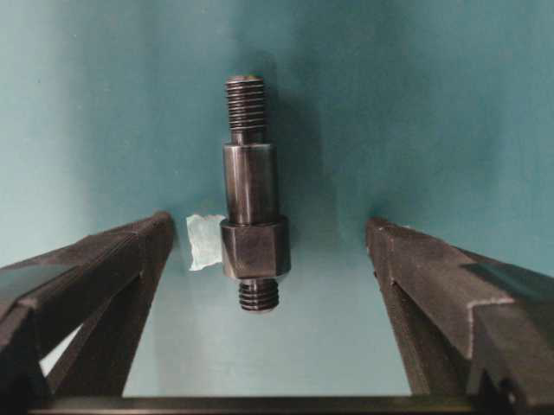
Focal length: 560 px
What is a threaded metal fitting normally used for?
Fastening or joining parts
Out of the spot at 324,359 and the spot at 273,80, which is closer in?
the spot at 273,80
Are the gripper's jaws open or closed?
The gripper's jaws are open.
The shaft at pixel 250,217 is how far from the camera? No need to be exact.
0.16 m
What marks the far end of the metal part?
Screw threads
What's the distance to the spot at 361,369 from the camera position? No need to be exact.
0.18 m
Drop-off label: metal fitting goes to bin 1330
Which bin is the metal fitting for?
Bin 1330
